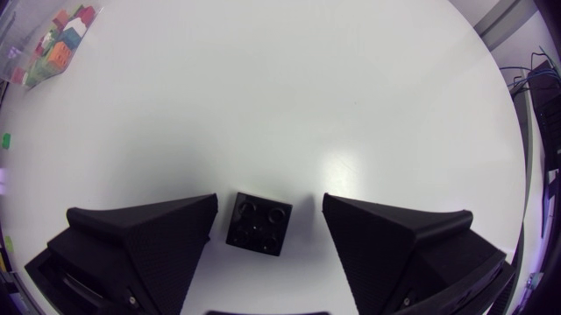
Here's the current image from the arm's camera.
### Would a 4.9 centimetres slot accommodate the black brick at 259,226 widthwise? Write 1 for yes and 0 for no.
1

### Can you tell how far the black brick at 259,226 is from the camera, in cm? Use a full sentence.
The picture puts the black brick at 259,226 at a depth of 10.5 centimetres.

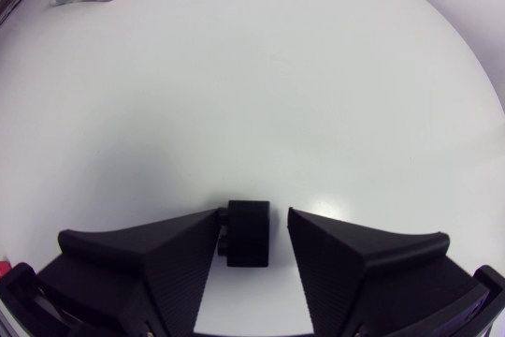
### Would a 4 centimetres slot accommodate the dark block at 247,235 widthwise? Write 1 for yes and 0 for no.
1

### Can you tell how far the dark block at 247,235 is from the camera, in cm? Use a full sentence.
The picture puts the dark block at 247,235 at a depth of 10.7 centimetres.

